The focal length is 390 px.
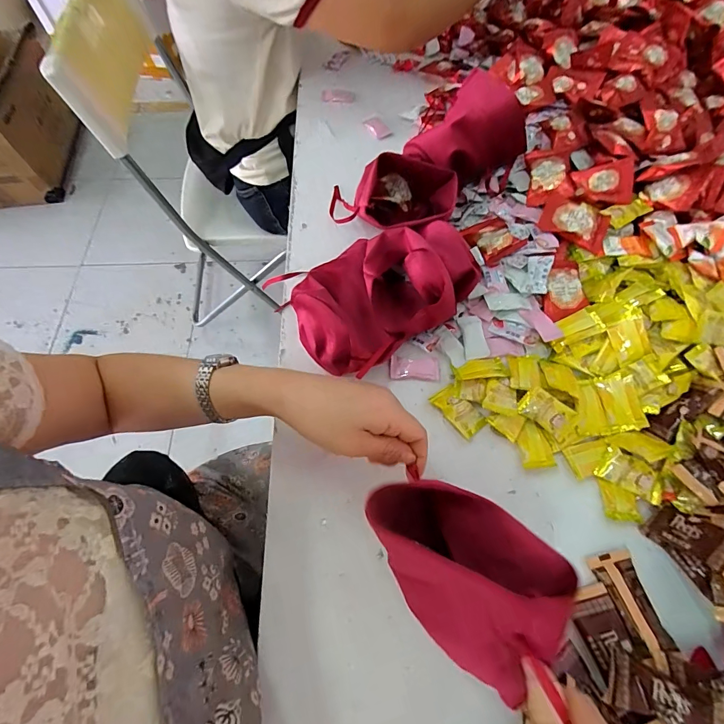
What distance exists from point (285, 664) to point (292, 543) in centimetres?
9.1

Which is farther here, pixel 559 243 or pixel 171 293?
pixel 171 293

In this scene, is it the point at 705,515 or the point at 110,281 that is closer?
the point at 705,515

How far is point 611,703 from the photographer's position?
0.926ft

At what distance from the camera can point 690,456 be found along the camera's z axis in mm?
351

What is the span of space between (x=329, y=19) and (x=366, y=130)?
0.464ft

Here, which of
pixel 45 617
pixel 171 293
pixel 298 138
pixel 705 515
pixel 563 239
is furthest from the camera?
pixel 171 293

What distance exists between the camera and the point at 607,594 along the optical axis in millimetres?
327

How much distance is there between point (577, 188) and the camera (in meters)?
0.50

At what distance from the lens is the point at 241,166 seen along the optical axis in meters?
0.80

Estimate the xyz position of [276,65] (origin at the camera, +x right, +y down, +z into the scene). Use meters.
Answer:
(-0.137, -0.477, 0.624)

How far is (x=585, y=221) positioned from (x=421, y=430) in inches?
13.96

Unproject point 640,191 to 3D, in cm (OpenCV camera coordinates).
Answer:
(35.6, -21.8, 49.5)

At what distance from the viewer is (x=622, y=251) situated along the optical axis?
1.519ft

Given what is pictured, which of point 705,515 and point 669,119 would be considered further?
point 669,119

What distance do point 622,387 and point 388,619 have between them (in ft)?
1.04

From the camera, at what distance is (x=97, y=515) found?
236mm

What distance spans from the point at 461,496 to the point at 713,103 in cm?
68.0

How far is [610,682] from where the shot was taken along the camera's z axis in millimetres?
289

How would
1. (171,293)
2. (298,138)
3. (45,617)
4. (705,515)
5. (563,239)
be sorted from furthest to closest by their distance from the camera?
(171,293) → (298,138) → (563,239) → (705,515) → (45,617)

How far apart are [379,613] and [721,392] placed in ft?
1.21

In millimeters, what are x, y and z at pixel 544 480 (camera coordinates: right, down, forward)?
(173, 113, 368)

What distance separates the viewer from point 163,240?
1587 mm
